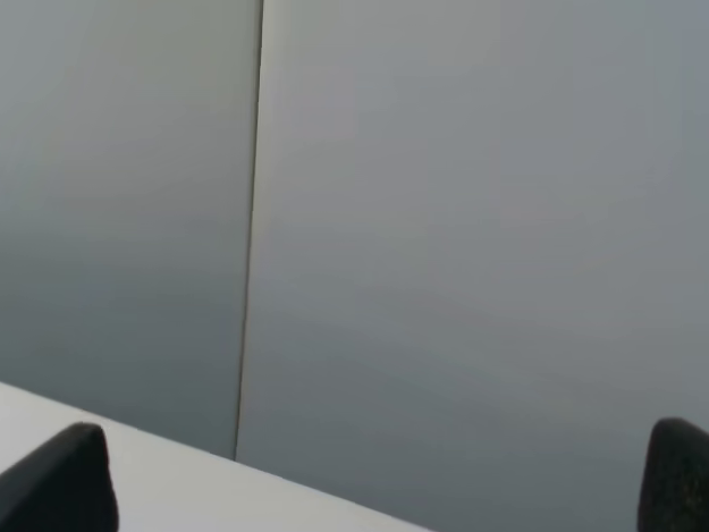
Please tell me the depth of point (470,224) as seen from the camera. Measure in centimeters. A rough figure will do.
About 50 cm.
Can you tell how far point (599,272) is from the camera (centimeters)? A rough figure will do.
About 48 cm.
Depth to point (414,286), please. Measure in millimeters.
About 530 mm.
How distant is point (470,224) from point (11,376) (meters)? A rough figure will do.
About 0.50 m.
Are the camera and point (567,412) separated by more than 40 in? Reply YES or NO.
NO.
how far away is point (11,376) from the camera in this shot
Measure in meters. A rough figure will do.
About 0.70 m.
